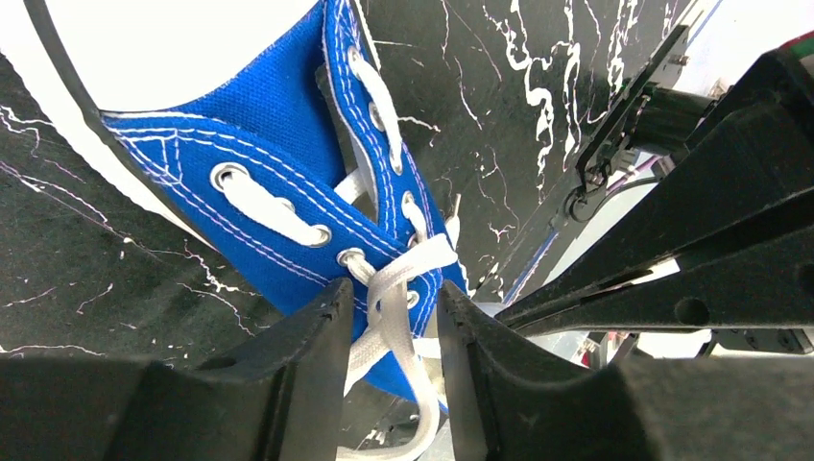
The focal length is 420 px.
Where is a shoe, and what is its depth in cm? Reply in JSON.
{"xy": [177, 91], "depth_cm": 9.2}
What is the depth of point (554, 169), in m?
0.349
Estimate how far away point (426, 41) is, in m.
0.191
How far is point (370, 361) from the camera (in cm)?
15.3
